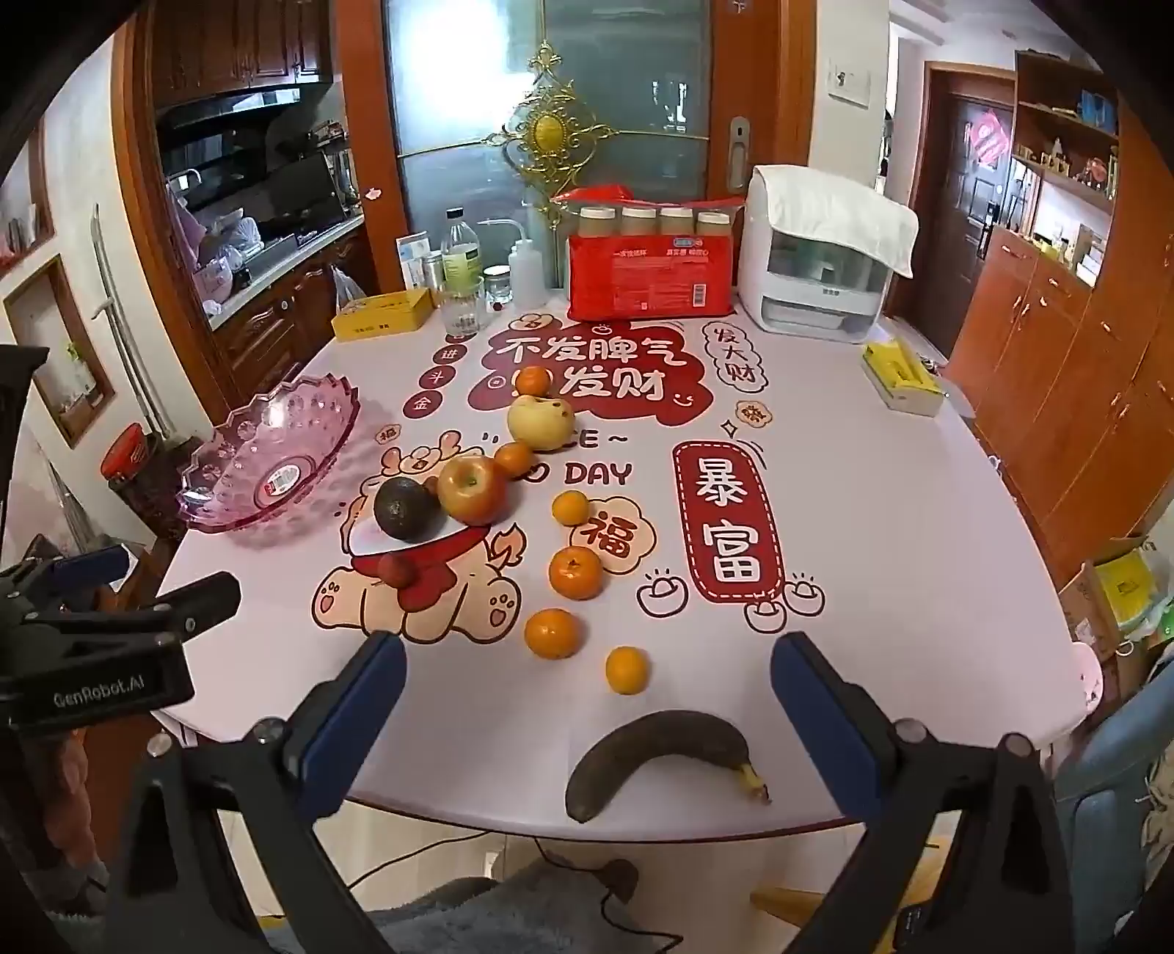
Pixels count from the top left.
Query: Splitting the image down the middle and listing items per half, on which half's list, left or right, does the yellow box at x=393, y=312 not appear?
a: right b: left
Result: a
Query: With the gripper at the image centre, which of its sides is less likely to bump the dark avocado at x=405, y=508, right or left?
a: left b: right
Result: b
